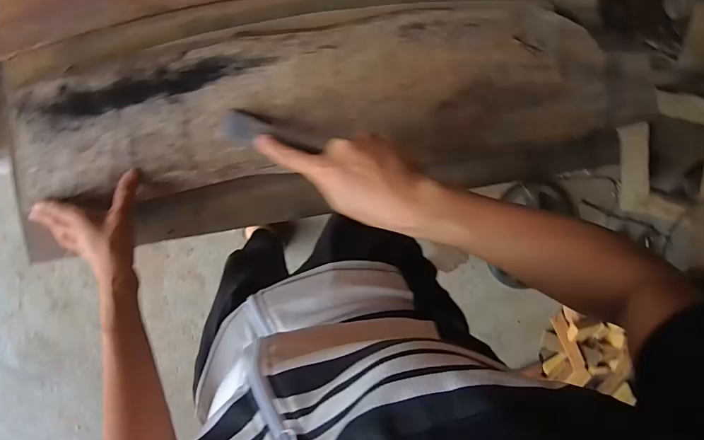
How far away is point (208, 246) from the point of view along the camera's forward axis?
3.957 ft

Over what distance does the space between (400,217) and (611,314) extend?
0.622ft

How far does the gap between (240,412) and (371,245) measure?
31.5 centimetres

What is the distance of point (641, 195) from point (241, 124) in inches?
59.24

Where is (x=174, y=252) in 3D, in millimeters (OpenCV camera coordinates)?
(-512, 95, 1184)

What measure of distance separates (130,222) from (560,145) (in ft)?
1.812

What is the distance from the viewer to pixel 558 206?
141.4 cm

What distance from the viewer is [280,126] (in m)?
0.451

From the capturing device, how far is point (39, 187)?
0.404m

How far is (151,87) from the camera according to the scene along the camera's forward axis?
419mm

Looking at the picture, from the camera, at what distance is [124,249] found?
0.387 m

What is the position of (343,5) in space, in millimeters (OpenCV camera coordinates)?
(-10, -248, 461)

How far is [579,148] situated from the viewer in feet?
1.878

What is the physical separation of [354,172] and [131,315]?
25.1 cm

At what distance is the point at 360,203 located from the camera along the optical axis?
364mm

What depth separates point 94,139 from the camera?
412 mm

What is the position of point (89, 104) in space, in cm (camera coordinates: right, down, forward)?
(-29.0, -12.7, 40.6)
